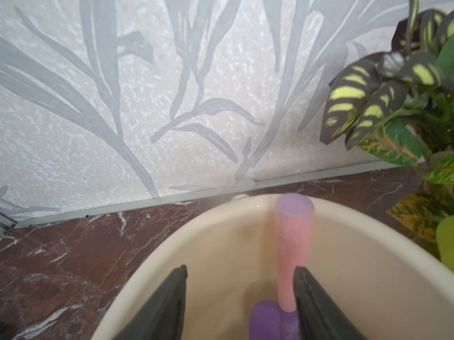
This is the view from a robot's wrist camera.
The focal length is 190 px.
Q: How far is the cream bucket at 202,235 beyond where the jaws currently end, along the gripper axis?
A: 4.8 cm.
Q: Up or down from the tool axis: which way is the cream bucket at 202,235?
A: Down.
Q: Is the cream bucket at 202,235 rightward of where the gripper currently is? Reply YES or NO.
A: NO.
